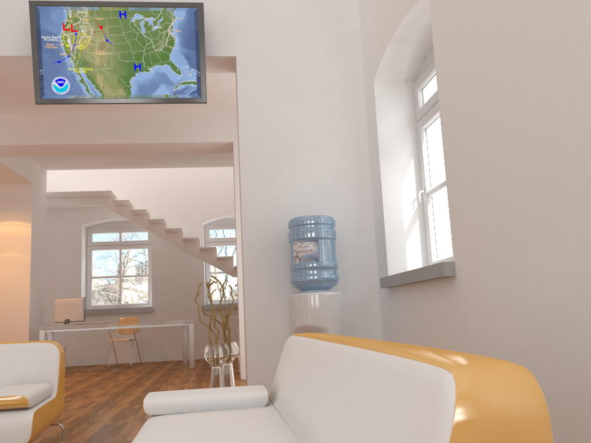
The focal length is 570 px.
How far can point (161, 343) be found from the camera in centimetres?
1060

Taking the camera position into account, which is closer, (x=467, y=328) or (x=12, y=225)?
(x=467, y=328)

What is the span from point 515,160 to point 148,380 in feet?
19.6

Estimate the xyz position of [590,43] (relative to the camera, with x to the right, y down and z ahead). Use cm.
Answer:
(101, -61, 196)

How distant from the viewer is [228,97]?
6895 millimetres

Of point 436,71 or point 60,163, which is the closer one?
point 436,71

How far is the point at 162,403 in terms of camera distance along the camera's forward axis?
237 centimetres

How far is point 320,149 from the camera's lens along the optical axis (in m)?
4.89

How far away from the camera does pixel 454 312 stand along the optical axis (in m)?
3.19

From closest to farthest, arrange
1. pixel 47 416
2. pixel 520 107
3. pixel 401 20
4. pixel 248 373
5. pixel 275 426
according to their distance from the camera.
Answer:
pixel 275 426 → pixel 520 107 → pixel 47 416 → pixel 401 20 → pixel 248 373

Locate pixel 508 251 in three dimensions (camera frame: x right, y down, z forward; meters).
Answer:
(0.96, 0.14, 2.57)

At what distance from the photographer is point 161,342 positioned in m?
10.6

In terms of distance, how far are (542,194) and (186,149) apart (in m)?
5.87

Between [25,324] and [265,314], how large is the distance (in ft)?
18.4

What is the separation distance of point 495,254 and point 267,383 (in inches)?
96.2

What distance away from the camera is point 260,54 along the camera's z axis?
4.97 metres

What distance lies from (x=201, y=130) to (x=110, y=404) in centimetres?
358

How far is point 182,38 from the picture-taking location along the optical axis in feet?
15.4

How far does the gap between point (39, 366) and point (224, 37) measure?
3.10 m

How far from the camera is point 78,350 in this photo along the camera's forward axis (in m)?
10.4

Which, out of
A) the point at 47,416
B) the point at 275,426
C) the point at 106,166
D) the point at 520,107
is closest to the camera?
the point at 275,426

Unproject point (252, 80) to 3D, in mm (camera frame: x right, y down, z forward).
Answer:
(-375, -1226, 4918)
